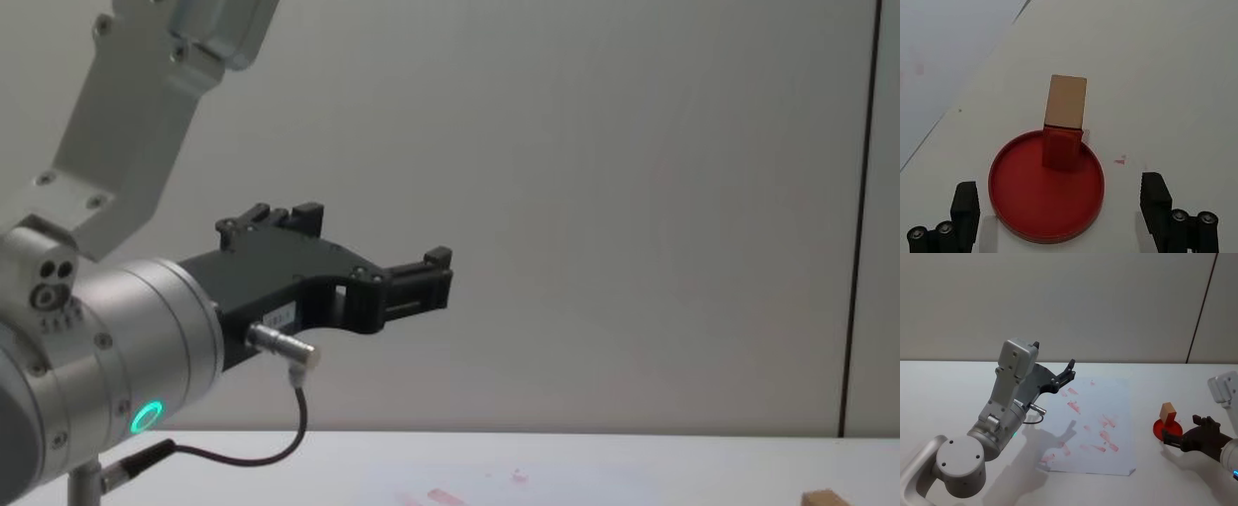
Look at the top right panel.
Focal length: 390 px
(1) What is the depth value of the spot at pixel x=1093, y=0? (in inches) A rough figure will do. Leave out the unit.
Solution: 12
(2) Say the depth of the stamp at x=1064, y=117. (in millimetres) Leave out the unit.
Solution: 200
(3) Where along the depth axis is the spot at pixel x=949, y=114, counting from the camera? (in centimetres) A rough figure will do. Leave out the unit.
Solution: 25
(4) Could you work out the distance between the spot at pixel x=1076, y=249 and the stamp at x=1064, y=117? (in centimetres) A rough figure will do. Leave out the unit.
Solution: 7
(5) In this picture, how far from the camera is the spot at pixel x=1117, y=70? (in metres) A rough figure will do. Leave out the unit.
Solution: 0.28
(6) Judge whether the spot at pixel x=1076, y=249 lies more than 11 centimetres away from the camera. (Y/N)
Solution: Y.
